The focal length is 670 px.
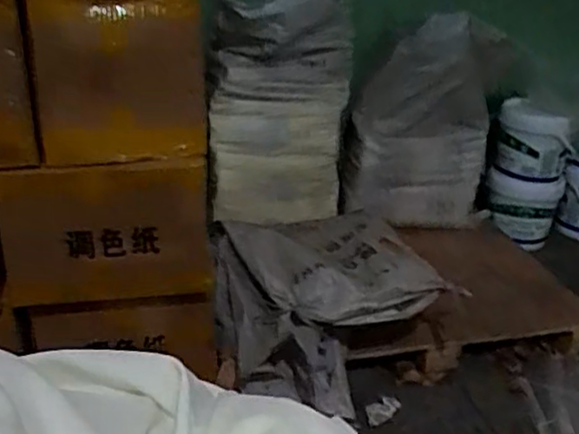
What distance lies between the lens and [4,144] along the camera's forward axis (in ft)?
3.716

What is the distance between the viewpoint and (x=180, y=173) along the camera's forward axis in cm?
119.9

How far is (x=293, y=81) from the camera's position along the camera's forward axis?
1.891 metres

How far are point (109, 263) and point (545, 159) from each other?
146.3cm

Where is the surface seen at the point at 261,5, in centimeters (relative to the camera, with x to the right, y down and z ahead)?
(-6.8, -51.6, 161.7)

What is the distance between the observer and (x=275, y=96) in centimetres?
191.7

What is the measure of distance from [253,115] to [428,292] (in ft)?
2.496

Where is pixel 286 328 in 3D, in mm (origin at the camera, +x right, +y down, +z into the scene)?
(-8, 244, 1462)

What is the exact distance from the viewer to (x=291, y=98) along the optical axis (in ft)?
6.346

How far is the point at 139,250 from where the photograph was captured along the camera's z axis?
1.245m

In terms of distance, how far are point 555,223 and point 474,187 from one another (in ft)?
1.339

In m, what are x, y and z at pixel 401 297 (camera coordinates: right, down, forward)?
(0.244, 0.175, 1.457)

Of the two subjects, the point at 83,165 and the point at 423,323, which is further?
the point at 423,323

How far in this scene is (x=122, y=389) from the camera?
311mm

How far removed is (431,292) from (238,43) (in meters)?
0.809

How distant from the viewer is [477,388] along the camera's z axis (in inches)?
65.59

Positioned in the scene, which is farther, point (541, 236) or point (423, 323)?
point (541, 236)

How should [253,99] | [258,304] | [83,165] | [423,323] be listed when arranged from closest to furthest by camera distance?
[83,165]
[258,304]
[423,323]
[253,99]

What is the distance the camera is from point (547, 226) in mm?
2339

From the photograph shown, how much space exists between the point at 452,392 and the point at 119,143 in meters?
1.046

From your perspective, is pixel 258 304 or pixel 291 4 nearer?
pixel 258 304

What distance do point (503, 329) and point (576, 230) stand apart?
2.894 ft

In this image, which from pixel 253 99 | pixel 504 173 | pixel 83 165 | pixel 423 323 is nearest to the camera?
pixel 83 165
